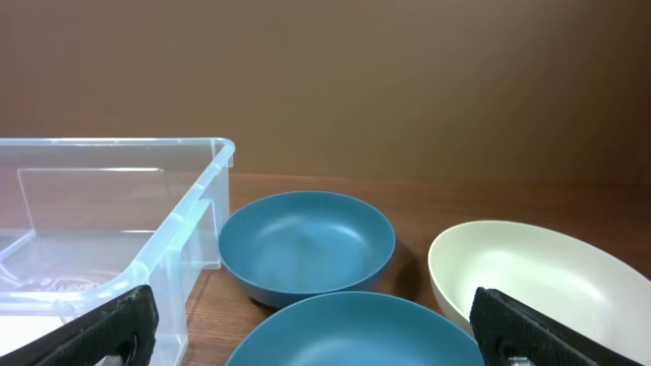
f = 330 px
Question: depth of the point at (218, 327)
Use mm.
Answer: 315 mm

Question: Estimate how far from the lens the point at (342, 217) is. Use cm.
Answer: 44.5 cm

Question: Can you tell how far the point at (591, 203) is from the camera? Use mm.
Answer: 541 mm

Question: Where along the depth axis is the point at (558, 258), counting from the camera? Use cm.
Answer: 35.3 cm

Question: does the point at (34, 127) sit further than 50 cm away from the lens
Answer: yes

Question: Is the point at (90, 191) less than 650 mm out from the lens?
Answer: yes

